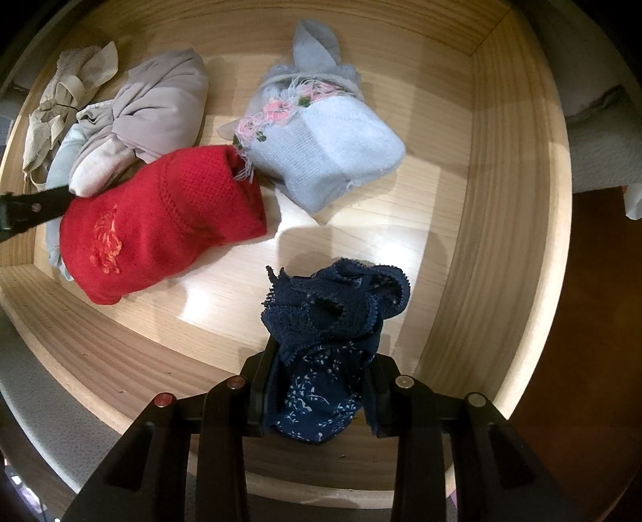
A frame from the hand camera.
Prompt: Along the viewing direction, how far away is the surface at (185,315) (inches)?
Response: 5.5 in.

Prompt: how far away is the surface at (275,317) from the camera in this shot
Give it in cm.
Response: That's 9.5 cm.

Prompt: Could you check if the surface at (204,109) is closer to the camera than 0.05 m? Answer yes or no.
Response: No

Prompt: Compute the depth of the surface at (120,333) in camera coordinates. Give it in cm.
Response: About 13.4 cm from the camera.

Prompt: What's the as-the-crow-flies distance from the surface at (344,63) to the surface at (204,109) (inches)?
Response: That's roughly 3.7 in.

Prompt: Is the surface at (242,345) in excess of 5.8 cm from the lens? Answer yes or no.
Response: Yes

